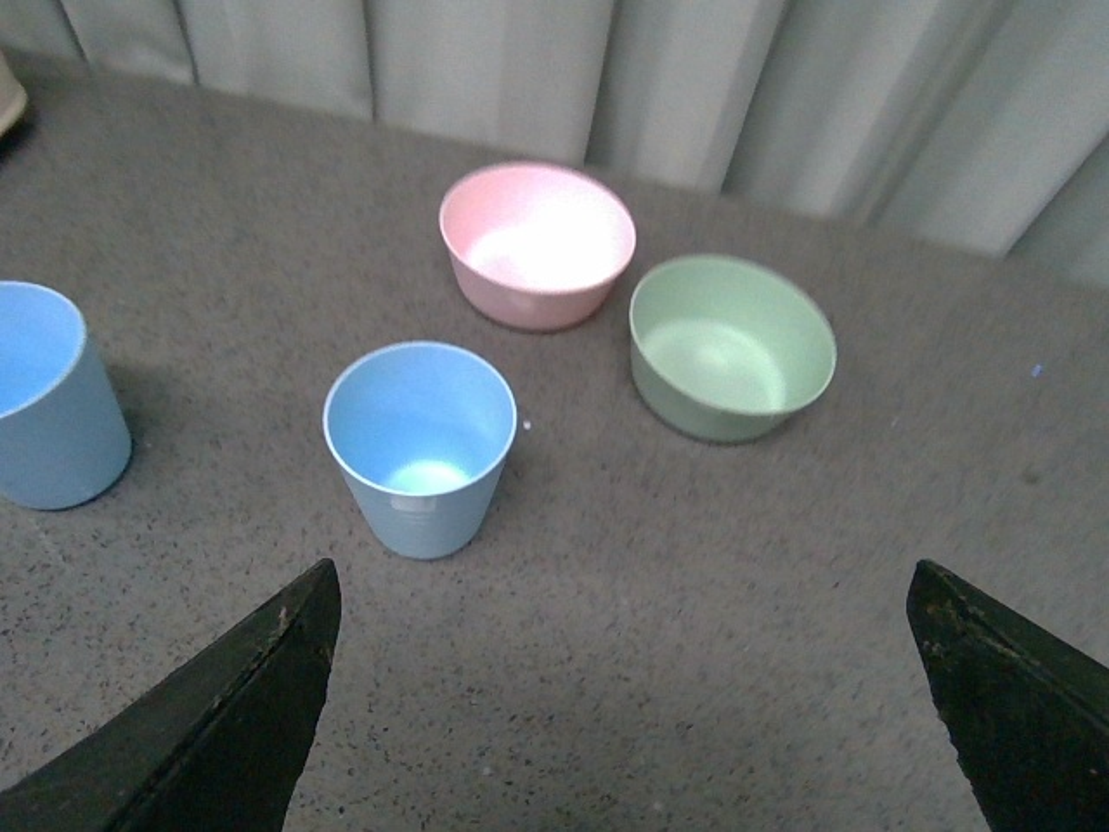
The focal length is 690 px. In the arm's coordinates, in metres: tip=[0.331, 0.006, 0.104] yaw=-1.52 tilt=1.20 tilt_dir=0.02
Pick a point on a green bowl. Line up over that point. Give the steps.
Green bowl: pixel (733, 347)
Spot straight below the gripper: (520, 825)
Gap right in the image ≈ 0.123 m
Gap up in the image ≈ 0.268 m
Image right, in the arm's axes = (cos(yaw), sin(yaw)) = (cos(-1.52), sin(-1.52)) = (0.051, -0.999)
Image up, in the arm's axes = (-sin(yaw), cos(yaw)) = (0.999, 0.051)
Move = gap right × image right + gap up × image up = 0.123 × (0.051, -0.999) + 0.268 × (0.999, 0.051) = (0.274, -0.109) m
Goal = tip + move = (0.331, 0.006) + (0.274, -0.109) = (0.605, -0.103) m
Length of the move = √(0.274² + (-0.109)²) = 0.295 m
Already lined up (within 0.02 m)? 0.295 ≥ 0.02, so no
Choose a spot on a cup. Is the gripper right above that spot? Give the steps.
Cup: pixel (63, 429)
Spot straight below the gripper: (520, 825)
Gap right in the image ≈ -0.197 m
Gap up in the image ≈ 0.126 m
Image right, in the arm's axes = (cos(yaw), sin(yaw)) = (cos(-1.52), sin(-1.52)) = (0.051, -0.999)
Image up, in the arm's axes = (-sin(yaw), cos(yaw)) = (0.999, 0.051)
Move = gap right × image right + gap up × image up = -0.197 × (0.051, -0.999) + 0.126 × (0.999, 0.051) = (0.116, 0.203) m
Goal = tip + move = (0.331, 0.006) + (0.116, 0.203) = (0.447, 0.209) m
Length of the move = √(0.116² + 0.203²) = 0.234 m
Lined up (within 0.02 m)? 0.234 ≥ 0.02, so no
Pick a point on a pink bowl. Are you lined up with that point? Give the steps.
Pink bowl: pixel (538, 234)
Spot straight below the gripper: (520, 825)
Gap right in the image ≈ -0.005 m, after correcting for the viewing angle (in raw pixels, the point is right of the landing spot)
Gap up in the image ≈ 0.354 m
Image right, in the arm's axes = (cos(yaw), sin(yaw)) = (cos(-1.52), sin(-1.52)) = (0.051, -0.999)
Image up, in the arm's axes = (-sin(yaw), cos(yaw)) = (0.999, 0.051)
Move = gap right × image right + gap up × image up = -0.005 × (0.051, -0.999) + 0.354 × (0.999, 0.051) = (0.353, 0.023) m
Goal = tip + move = (0.331, 0.006) + (0.353, 0.023) = (0.684, 0.029) m
Length of the move = √(0.353² + 0.023²) = 0.354 m
Lined up (within 0.02 m)? 0.354 ≥ 0.02, so no
